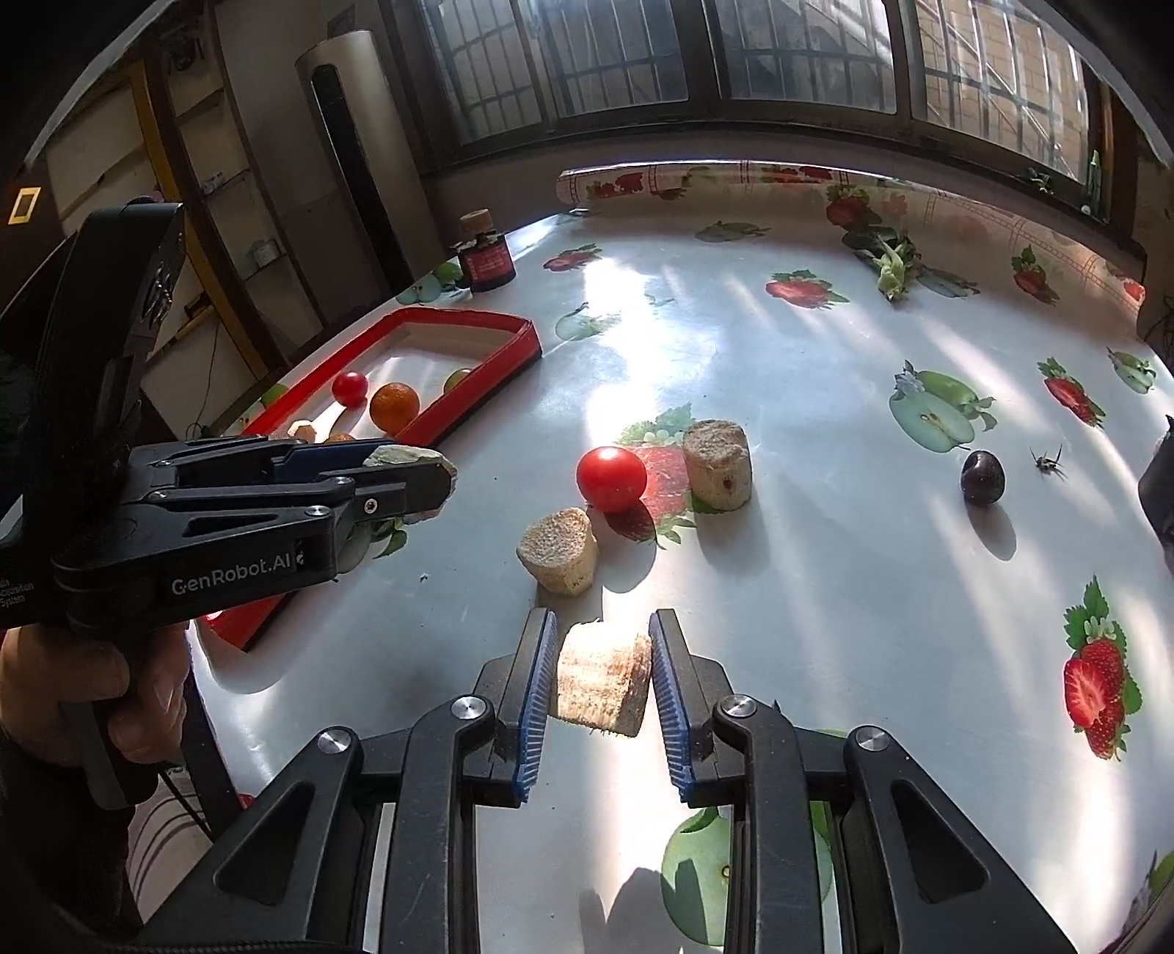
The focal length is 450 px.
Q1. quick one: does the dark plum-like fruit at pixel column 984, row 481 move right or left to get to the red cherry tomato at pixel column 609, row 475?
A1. Left.

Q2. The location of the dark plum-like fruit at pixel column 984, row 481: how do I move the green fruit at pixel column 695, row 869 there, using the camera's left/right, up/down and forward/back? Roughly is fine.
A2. Right 0.16 m, up 0.13 m, forward 0.05 m.

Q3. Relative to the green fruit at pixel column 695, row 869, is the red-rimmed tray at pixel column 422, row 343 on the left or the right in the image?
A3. Left.

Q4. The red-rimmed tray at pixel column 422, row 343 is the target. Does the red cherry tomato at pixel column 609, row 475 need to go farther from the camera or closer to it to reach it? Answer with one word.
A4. Farther.

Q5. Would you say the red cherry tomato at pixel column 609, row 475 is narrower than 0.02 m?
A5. No.

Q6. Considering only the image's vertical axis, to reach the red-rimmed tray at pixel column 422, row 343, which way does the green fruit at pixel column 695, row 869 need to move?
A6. Up.

